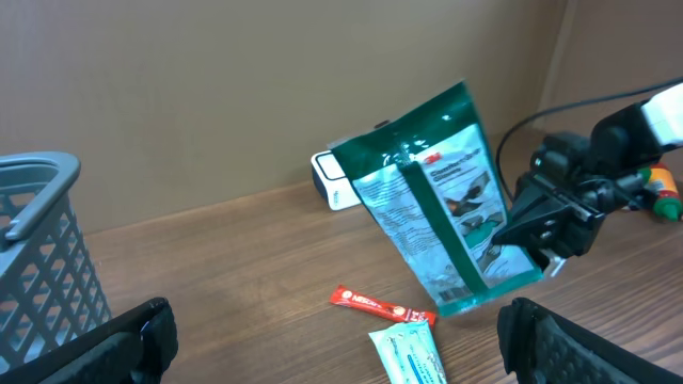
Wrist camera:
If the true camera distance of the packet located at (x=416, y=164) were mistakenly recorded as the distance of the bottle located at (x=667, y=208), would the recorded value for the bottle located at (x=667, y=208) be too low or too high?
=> Too low
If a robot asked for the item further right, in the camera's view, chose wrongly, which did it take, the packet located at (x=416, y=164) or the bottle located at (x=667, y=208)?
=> The packet
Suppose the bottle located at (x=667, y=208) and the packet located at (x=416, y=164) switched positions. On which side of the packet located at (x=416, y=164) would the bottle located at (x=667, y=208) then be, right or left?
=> Left
